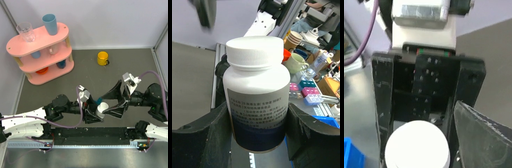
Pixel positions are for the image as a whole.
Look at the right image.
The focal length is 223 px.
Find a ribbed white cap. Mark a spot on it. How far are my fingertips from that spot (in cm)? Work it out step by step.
Where the fingertips would meet: at (392, 107), depth ~ 14.9 cm
Ribbed white cap: at (417, 155), depth ~ 14.9 cm
Ahead = object depth - fingertip depth = 14.9 - 14.9 = 0.0 cm
Right of the fingertips ~ 1.7 cm
Down from the fingertips ~ 3.2 cm
Total distance = sqrt(ahead**2 + right**2 + down**2) = sqrt(0.0**2 + 1.7**2 + 3.2**2) = 3.6 cm
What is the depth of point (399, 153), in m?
0.151
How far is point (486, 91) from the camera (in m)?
0.590
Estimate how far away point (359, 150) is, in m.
0.621
